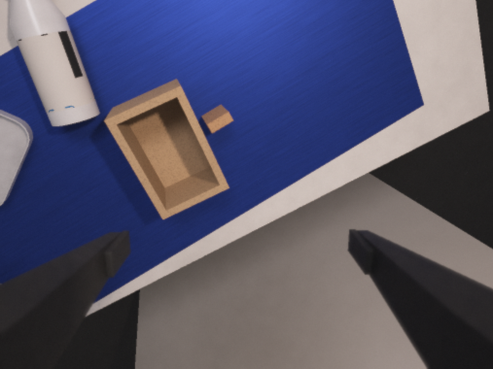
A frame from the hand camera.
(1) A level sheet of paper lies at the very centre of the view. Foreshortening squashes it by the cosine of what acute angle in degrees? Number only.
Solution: 25
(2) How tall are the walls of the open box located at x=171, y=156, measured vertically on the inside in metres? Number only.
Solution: 0.071
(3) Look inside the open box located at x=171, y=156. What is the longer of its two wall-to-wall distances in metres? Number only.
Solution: 0.109
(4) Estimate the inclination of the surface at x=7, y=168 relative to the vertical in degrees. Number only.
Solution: 90
